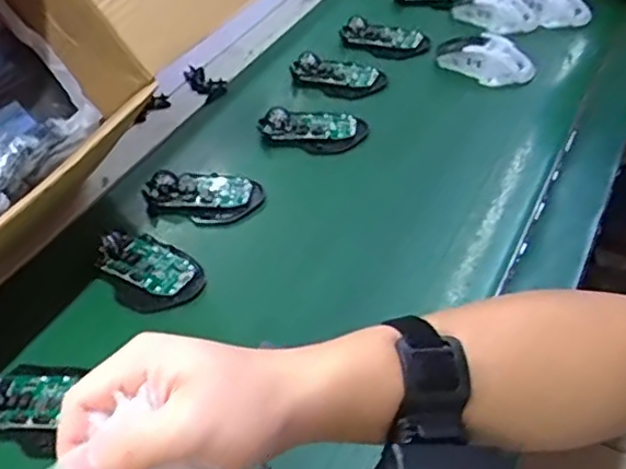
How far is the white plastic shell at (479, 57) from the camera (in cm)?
80.2
